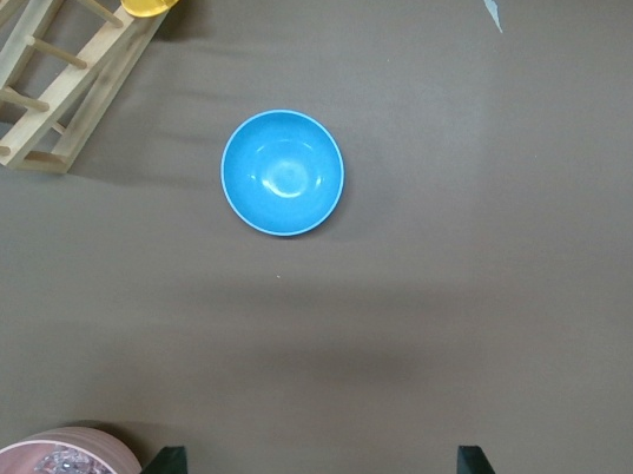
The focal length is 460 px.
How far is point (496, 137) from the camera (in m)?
0.544
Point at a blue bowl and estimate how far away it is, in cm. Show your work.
Location: (282, 165)
Endpoints: (282, 110), (282, 235)
Size in pixels = 235 - 110 = 125 px
Actual size ≈ 13.6 cm
Distance = focal length * actual size / size in pixels = 460 * 13.6 / 125 = 50.0 cm
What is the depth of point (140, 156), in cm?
54.9
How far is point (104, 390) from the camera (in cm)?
60.7
